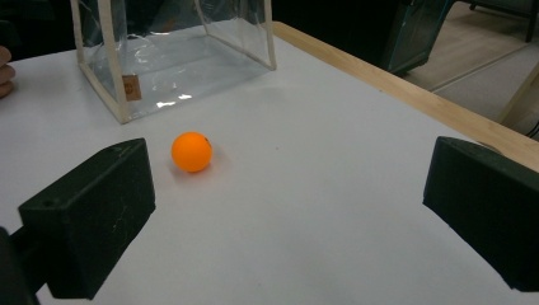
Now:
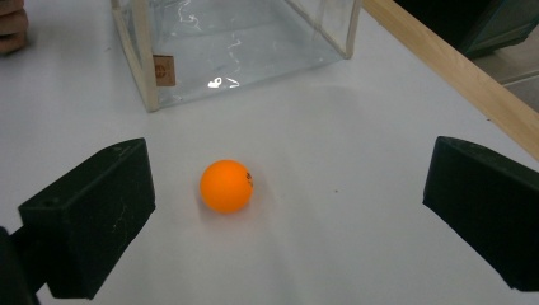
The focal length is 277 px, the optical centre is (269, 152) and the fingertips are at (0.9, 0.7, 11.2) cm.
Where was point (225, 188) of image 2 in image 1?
[191, 149]
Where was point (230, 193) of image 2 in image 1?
[195, 152]
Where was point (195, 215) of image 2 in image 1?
[170, 180]
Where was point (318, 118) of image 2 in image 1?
[257, 108]
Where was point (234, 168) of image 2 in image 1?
[195, 135]
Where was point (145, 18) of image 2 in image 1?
[114, 51]
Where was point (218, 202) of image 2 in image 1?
[186, 161]
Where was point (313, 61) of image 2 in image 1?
[247, 75]
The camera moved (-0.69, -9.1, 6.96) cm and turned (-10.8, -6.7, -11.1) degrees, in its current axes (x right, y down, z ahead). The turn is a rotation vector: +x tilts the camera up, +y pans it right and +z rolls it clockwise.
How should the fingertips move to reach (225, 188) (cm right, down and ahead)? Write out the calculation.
In image 1: (191, 149)
Lens distortion: small
Corrected for the turn = (191, 149) rotated by (10.8, 6.7, 11.1) degrees = (230, 85)
Shift in y = 85 - 188 = -103 px
Pixels from centre = 85 - 152 = -67 px
Depth = (focal length * move down - pixels from centre * move ahead) / shift = (277 * (-9.1) - (-67) * 6.96) / (-103) = (-2520.7 - (-466.32)) / (-103) = -2054.38 / (-103) = 19.9 cm
Right of the camera = (x - centre x) * depth / focal length = (225 - 269) * 19.9 / 277 = -3.2 cm
Down from the camera = (y - centre y) * depth / focal length = (188 - 152) * 19.9 / 277 = 2.6 cm
Offset = (right, down, depth) - fingertips = (-3.2, 2.6, 19.9) - (0.9, 0.7, 11.2) = (-4.1, 1.9, 8.7) cm
Is that point where the fingertips would close? no
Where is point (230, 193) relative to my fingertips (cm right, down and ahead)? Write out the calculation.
In image 1: (195, 152)
Lens distortion: small
Corrected for the turn = (195, 152) rotated by (10.8, 6.7, 11.1) degrees = (234, 89)
Shift in y = 89 - 193 = -104 px
Pixels from centre = 89 - 152 = -63 px
Depth = (focal length * move down - pixels from centre * move ahead) / shift = (277 * (-9.1) - (-63) * 6.96) / (-104) = (-2520.7 - (-438.48)) / (-104) = -2082.22 / (-104) = 20.0 cm
Right of the camera = (x - centre x) * depth / focal length = (230 - 269) * 20.0 / 277 = -2.8 cm
Down from the camera = (y - centre y) * depth / focal length = (193 - 152) * 20.0 / 277 = 3.0 cm
Offset = (right, down, depth) - fingertips = (-2.8, 3.0, 20.0) - (0.9, 0.7, 11.2) = (-3.7, 2.3, 8.8) cm
Is that point where the fingertips would close? no
